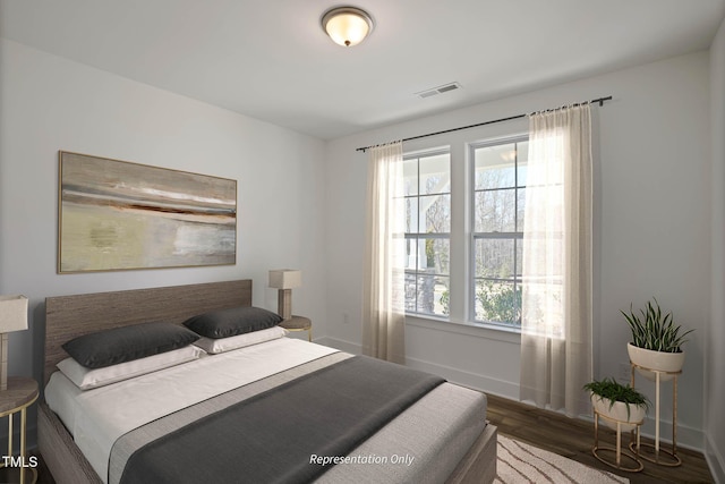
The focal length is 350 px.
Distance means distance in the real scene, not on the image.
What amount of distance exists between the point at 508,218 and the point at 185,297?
3.00m

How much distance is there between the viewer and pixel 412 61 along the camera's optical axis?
8.43 ft

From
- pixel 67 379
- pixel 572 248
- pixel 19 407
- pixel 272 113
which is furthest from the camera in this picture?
pixel 272 113

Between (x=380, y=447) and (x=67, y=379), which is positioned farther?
(x=67, y=379)

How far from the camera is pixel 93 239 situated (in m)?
2.64

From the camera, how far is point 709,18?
207 cm

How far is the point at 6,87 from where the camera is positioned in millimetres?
2289

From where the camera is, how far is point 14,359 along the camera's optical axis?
2350 mm

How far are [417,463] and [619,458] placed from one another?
1.70 meters

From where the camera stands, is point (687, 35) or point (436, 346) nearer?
point (687, 35)

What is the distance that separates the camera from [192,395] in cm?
196

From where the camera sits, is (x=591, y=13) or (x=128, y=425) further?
(x=591, y=13)

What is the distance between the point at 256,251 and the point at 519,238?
2.63 meters

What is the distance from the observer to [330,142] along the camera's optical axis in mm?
4609

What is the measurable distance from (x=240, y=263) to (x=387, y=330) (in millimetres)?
1713

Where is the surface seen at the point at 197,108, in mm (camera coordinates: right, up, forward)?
(-1528, 1239, 3277)

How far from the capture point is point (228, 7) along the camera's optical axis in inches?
77.8

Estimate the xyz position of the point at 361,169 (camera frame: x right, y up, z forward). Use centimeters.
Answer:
(-1, 88, 428)

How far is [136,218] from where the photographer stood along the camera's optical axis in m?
2.86

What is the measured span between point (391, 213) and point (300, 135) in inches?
59.3

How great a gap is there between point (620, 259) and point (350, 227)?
107 inches

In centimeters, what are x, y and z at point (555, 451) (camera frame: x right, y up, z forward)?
(132, -143, 241)

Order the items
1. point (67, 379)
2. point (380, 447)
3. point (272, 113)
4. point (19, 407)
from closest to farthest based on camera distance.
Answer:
point (380, 447) → point (19, 407) → point (67, 379) → point (272, 113)
